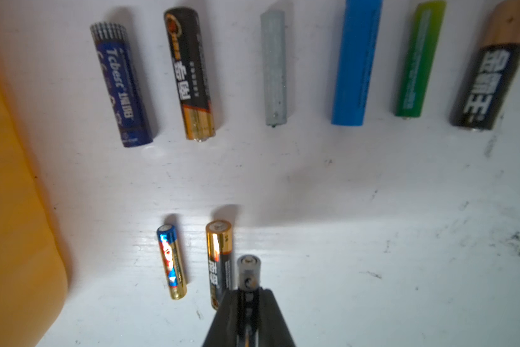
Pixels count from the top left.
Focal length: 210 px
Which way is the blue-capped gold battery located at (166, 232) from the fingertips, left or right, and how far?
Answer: Left: 43 mm.
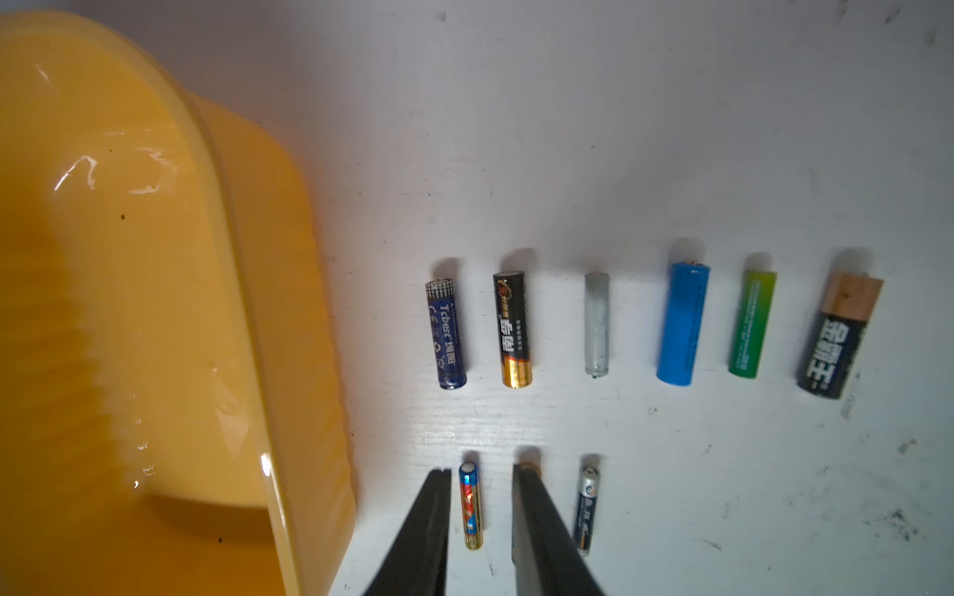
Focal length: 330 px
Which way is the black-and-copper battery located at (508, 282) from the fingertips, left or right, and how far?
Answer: Right: 13 mm.
